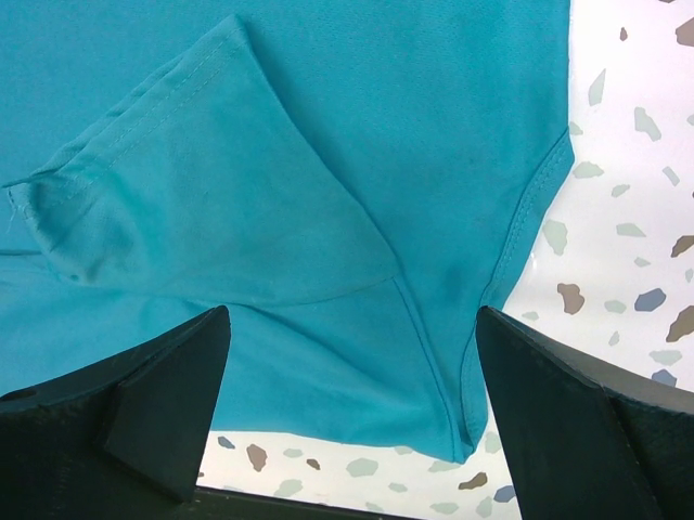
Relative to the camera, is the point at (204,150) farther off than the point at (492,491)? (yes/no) No
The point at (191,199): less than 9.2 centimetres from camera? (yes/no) No
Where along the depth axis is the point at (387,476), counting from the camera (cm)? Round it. Estimated at 26 centimetres.
